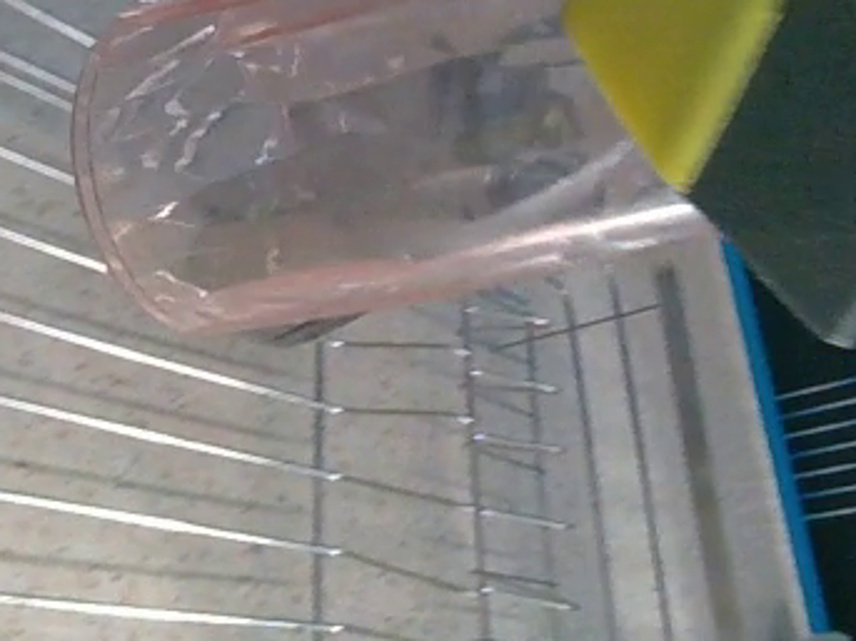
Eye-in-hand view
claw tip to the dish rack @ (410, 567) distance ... 39 centimetres
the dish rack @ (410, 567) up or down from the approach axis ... down
